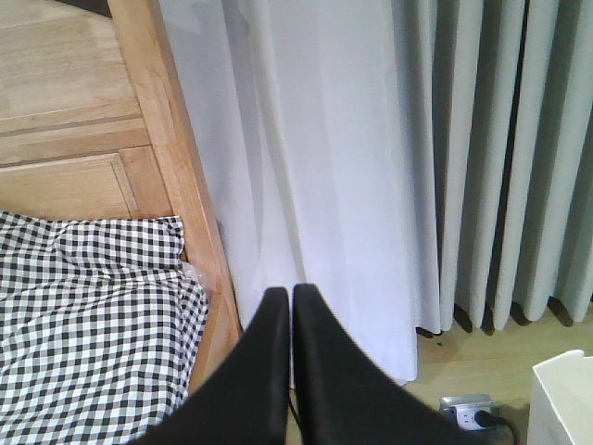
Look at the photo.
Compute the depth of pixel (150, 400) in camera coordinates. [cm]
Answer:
62.7
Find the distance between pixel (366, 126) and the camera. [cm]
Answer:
89.8
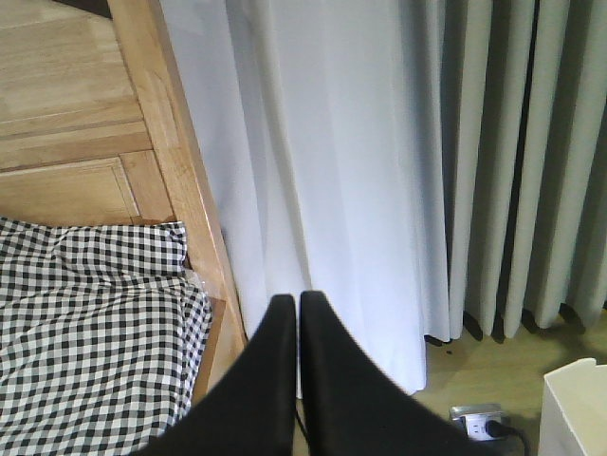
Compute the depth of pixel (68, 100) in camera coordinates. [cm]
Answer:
78.8
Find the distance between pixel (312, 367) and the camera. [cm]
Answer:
8.8
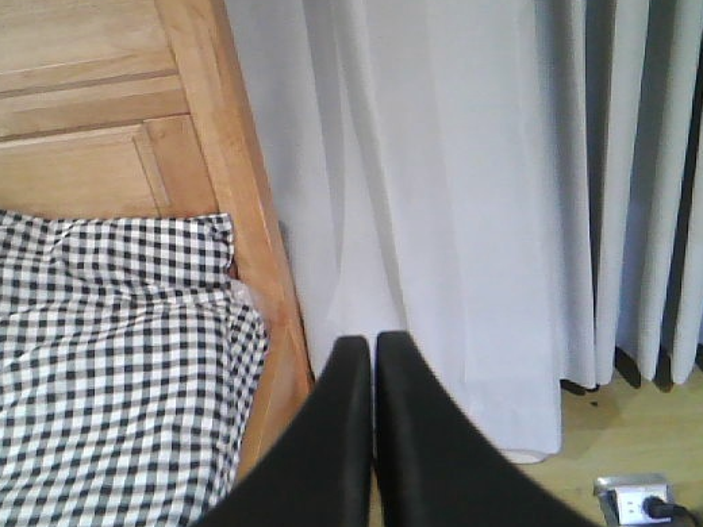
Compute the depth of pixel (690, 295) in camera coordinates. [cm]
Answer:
117.6
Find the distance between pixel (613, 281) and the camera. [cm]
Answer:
117.8
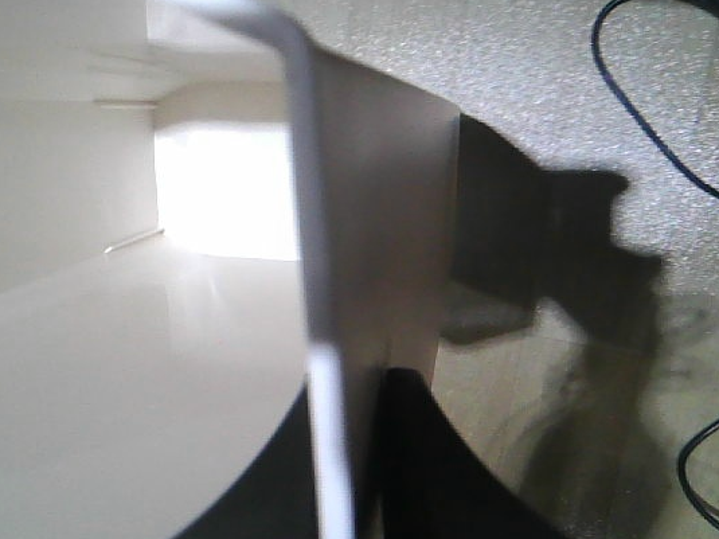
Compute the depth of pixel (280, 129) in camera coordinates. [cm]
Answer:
61.4
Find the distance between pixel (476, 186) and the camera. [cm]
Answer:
72.9
